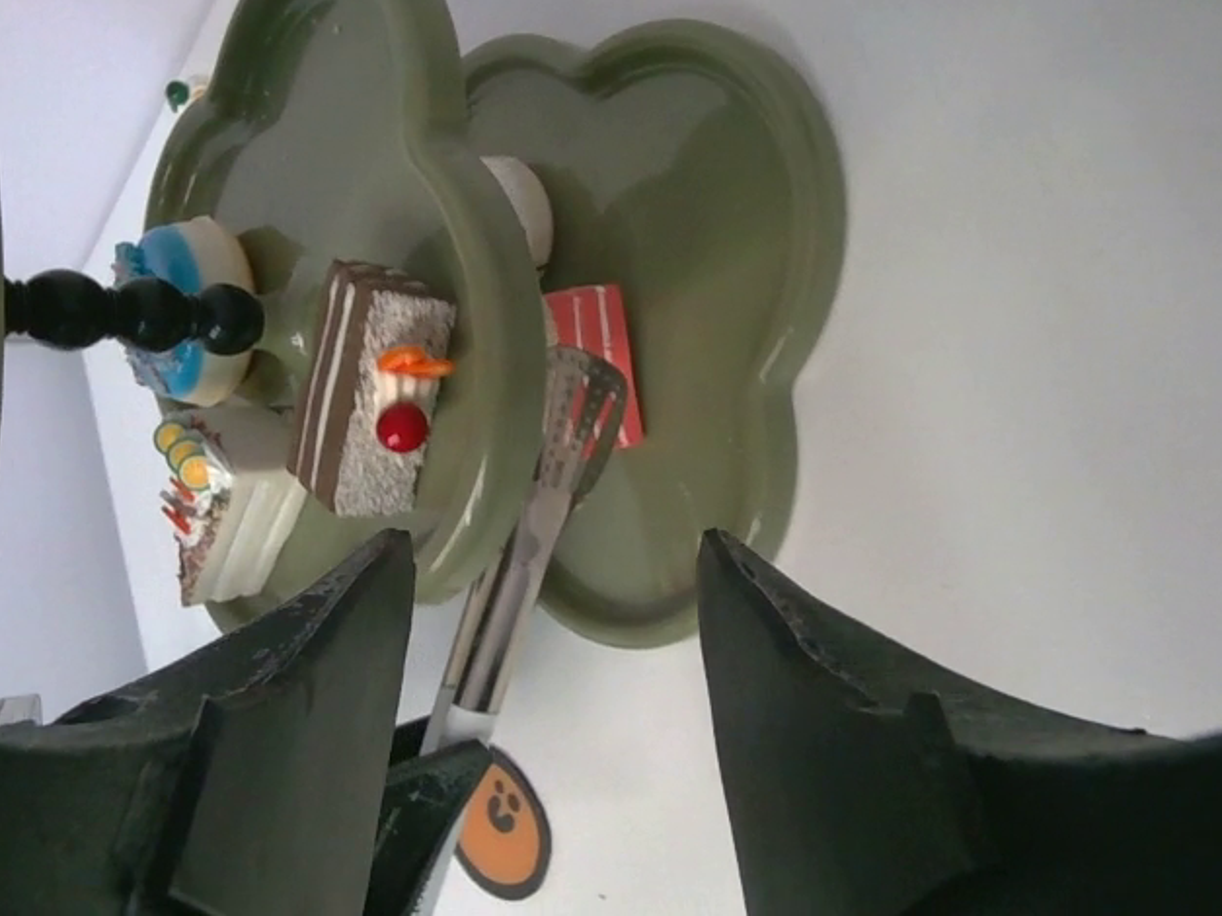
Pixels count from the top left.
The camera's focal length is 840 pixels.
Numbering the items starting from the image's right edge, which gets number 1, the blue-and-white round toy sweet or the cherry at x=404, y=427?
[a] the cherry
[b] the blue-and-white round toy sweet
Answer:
a
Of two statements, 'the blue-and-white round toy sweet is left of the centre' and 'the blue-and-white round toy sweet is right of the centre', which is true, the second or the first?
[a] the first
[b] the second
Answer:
a
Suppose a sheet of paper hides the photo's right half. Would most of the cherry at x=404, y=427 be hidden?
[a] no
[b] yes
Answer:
a
